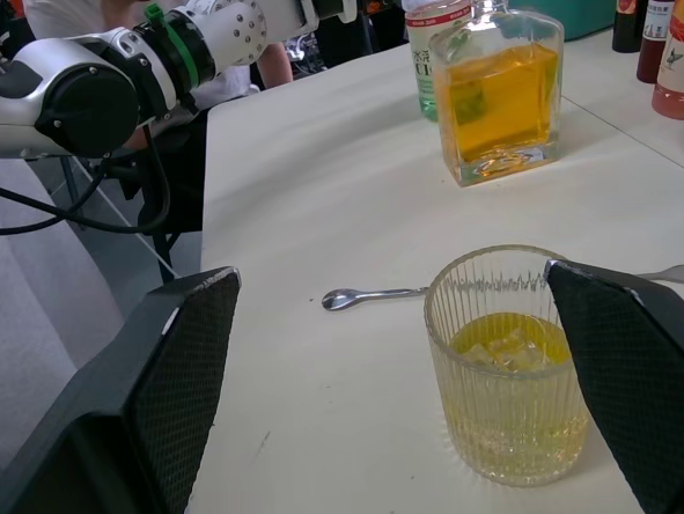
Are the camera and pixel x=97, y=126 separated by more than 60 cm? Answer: nope
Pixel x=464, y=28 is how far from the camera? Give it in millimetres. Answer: 336 mm
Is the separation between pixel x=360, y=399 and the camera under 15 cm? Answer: nope
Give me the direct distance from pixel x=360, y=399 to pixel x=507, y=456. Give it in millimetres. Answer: 90 mm
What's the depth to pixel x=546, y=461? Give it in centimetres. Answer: 19.2 cm
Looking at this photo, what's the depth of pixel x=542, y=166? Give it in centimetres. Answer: 37.9 cm
